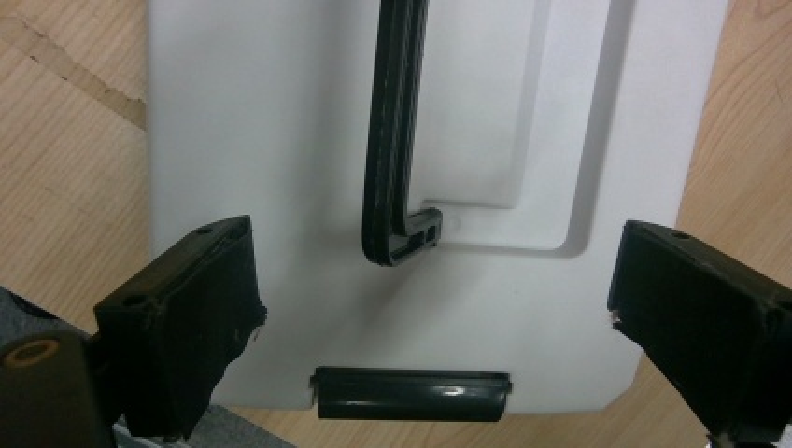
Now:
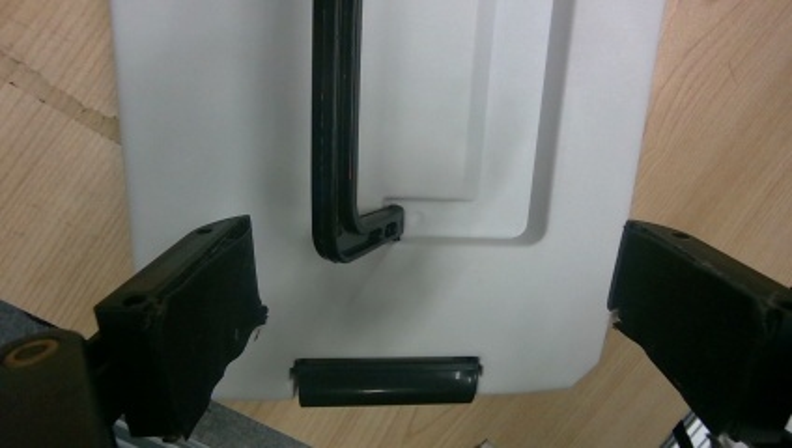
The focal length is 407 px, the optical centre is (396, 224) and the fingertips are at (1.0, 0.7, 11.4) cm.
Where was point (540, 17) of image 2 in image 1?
[596, 20]
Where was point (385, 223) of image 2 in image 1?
[427, 226]
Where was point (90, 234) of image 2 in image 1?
[104, 222]
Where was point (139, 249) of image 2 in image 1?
[154, 241]
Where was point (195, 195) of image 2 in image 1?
[221, 187]
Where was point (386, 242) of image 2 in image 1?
[425, 247]
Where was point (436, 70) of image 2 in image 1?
[486, 69]
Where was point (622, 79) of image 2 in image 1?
[677, 89]
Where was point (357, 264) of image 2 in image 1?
[399, 268]
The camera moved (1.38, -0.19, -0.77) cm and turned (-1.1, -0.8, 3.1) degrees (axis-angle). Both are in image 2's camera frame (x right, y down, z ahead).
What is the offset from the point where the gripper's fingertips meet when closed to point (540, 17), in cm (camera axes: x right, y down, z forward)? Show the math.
Same point in image 1: (596, 20)
Lens distortion: small
Without the rotation = (596, 20) rotated by (1.1, 0.8, -3.1) degrees = (593, -2)
Parallax in x = 593 - 540 = 53 px
Pixels from centre = 593 - 396 = 197 px
Depth = (focal length × move right - pixels from centre × move ahead) / parallax = (407 × 1.38 - 197 × (-0.77)) / 53 = (561.66 - (-151.69)) / 53 = 713.35 / 53 = 13.5 cm
Right of the camera = (x - centre x) × depth / focal length = (540 - 396) × 13.5 / 407 = 4.8 cm
Down from the camera = (y - centre y) × depth / focal length = (17 - 224) × 13.5 / 407 = -6.9 cm
From the fingertips = (right, down, depth) - fingertips = (4.8, -6.9, 13.5) - (1.0, 0.7, 11.4) = (3.8, -7.6, 2.1) cm
Would the fingertips close on that exact spot? no
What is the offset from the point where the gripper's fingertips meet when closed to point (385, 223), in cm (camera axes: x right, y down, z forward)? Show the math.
Same point in image 1: (427, 226)
Lens distortion: small
Without the rotation = (427, 226) rotated by (1.1, 0.8, -3.1) degrees = (433, 216)
Parallax in x = 433 - 385 = 48 px
Pixels from centre = 433 - 396 = 37 px
Depth = (focal length × move right - pixels from centre × move ahead) / parallax = (407 × 1.38 - 37 × (-0.77)) / 48 = (561.66 - (-28.49)) / 48 = 590.15 / 48 = 12.3 cm
Right of the camera = (x - centre x) × depth / focal length = (385 - 396) × 12.3 / 407 = -0.3 cm
Down from the camera = (y - centre y) × depth / focal length = (223 - 224) × 12.3 / 407 = 0.0 cm
From the fingertips = (right, down, depth) - fingertips = (-0.3, 0.0, 12.3) - (1.0, 0.7, 11.4) = (-1.3, -0.7, 0.9) cm
Would the fingertips close on that exact spot? maybe
